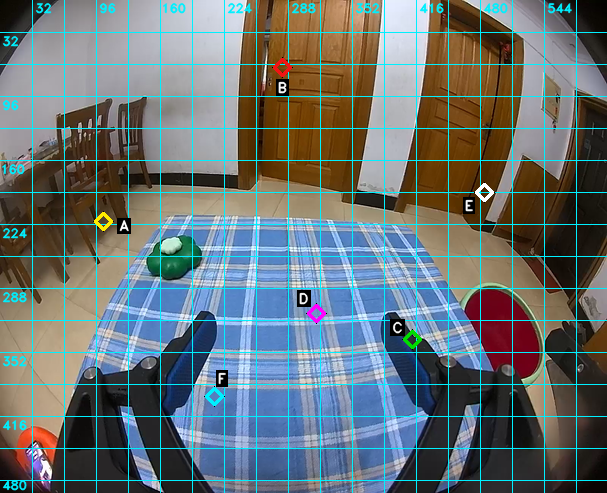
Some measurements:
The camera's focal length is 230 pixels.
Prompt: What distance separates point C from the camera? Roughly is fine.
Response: 8cm

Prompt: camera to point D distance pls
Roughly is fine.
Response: 30cm

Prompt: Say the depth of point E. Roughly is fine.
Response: 165cm

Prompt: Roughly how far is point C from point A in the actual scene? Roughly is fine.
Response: 221cm

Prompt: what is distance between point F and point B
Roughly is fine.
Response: 215cm

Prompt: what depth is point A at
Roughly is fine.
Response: 144cm

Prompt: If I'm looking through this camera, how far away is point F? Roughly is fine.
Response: 20cm

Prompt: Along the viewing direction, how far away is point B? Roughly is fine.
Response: 152cm

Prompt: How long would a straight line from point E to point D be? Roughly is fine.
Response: 227cm

